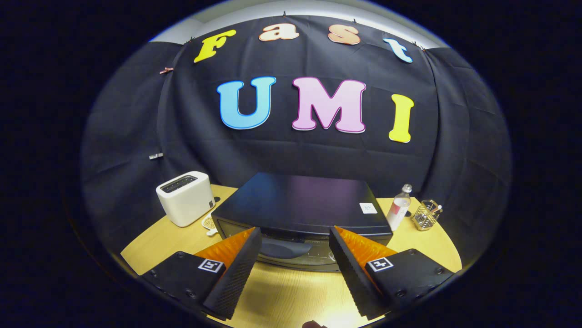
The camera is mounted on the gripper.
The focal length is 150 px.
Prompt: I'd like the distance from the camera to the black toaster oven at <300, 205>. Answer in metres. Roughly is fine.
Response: 0.28 metres

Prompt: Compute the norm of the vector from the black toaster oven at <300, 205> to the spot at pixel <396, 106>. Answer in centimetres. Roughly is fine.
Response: 82 centimetres

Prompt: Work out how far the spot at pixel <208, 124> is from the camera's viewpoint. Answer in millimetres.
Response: 706 millimetres

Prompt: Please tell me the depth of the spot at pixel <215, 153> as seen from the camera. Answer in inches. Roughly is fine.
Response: 30 inches

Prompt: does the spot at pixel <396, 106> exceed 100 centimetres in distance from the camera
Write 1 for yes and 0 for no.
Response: 0

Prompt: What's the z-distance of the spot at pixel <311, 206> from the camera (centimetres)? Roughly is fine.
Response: 27 centimetres

